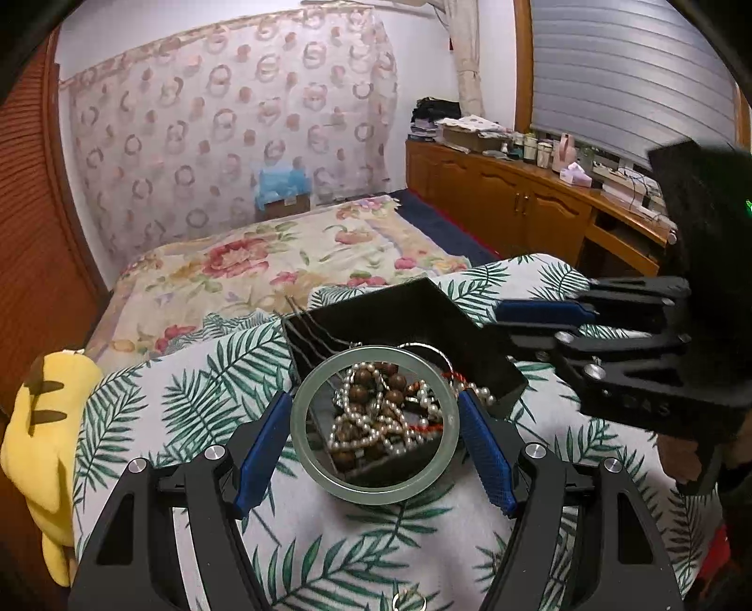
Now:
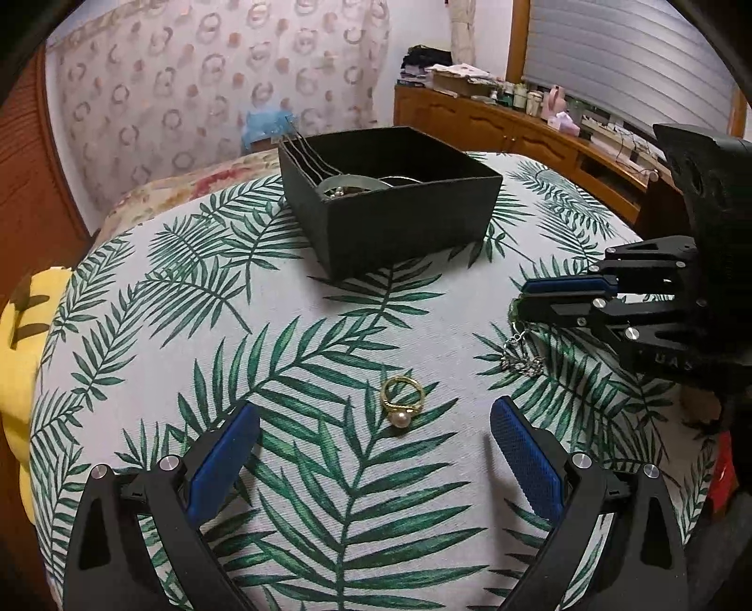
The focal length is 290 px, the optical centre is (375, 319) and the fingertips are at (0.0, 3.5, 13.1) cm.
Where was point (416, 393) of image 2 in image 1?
[420, 600]
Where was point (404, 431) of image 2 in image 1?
out of view
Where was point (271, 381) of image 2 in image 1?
[304, 589]
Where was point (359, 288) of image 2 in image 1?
[375, 507]
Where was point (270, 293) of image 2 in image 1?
[293, 505]
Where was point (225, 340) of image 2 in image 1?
[258, 548]
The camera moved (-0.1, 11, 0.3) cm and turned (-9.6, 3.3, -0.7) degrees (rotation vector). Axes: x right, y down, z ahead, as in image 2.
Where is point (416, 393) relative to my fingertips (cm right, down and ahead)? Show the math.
Same point in image 1: (420, 600)
Lens distortion: too large to triangulate
Estimated depth ~ 13.1 cm
Right of the camera = (x - centre x) * depth / focal length = (416 - 375) * 13.1 / 290 = 1.9 cm
Down from the camera = (y - centre y) * depth / focal length = (393 - 319) * 13.1 / 290 = 3.3 cm
From the fingertips = (right, down, depth) - fingertips = (1.9, 3.3, 13.1) - (0.0, 3.5, 13.1) = (1.9, -0.2, 0.0) cm
Would closing now pinch that exact spot? yes
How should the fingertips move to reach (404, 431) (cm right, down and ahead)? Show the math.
Same point in image 1: out of view, so can't triangulate
Estimated depth ~ 12.0 cm
Right of the camera ~ 1.2 cm
Down from the camera ~ 4.9 cm
From the fingertips = (right, down, depth) - fingertips = (1.2, 4.9, 12.0) - (0.0, 3.5, 13.1) = (1.2, 1.4, -1.1) cm
Would closing now pinch that exact spot? maybe
